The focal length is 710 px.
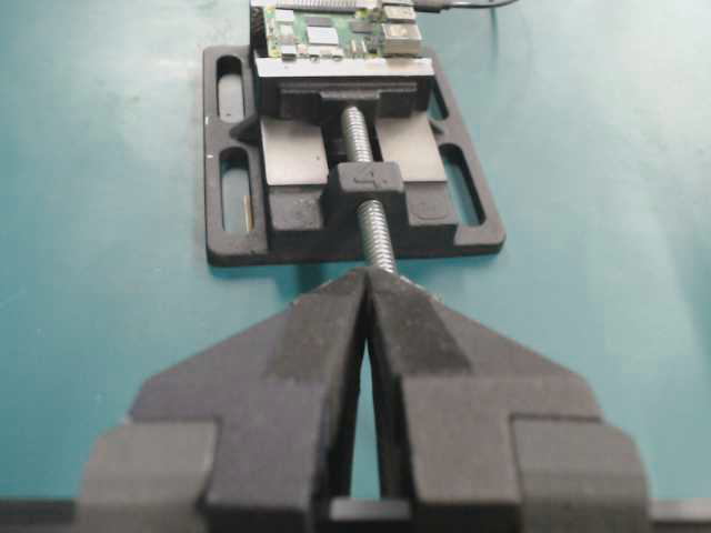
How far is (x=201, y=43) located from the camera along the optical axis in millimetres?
513

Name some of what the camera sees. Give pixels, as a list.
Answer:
- vise screw (368, 277)

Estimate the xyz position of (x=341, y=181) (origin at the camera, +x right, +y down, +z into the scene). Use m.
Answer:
(-0.001, -0.040, 0.350)

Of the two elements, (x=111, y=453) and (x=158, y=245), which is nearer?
(x=111, y=453)

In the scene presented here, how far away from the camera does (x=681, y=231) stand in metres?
0.43

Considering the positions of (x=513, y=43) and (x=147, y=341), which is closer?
(x=147, y=341)

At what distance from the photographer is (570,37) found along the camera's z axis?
22.30 inches

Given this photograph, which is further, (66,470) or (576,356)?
(576,356)

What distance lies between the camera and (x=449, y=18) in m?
0.57

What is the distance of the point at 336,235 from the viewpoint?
37.2 cm

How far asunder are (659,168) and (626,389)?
0.18 m

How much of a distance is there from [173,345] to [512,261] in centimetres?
19.1

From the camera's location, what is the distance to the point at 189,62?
1.625 ft

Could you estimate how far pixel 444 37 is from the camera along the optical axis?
21.61 inches

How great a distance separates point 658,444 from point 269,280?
207 mm

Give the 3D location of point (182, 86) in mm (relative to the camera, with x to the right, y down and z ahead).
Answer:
(-109, -120, 478)

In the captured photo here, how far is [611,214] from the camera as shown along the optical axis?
43.4 centimetres

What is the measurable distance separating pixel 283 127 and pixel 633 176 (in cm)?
23.0
